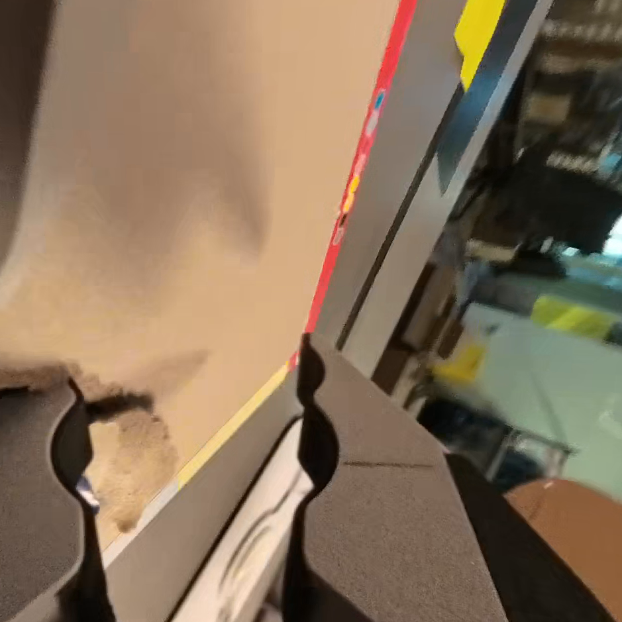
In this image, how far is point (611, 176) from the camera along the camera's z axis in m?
4.75

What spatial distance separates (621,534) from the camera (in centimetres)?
39.4

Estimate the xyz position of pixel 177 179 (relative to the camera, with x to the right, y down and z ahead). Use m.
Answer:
(-0.030, -0.027, 0.113)

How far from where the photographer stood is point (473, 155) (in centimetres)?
60.4

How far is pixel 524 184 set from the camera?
3.79 metres

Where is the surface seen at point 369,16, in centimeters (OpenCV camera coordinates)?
(1.2, -7.7, 16.4)

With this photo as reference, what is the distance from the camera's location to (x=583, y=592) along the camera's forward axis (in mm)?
74

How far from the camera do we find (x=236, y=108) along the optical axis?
0.12 meters

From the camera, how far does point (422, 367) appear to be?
10.771 feet

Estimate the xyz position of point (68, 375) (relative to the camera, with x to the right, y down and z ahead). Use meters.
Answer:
(-0.053, 0.014, 0.107)

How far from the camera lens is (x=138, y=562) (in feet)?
0.83

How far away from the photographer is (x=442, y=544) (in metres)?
0.08
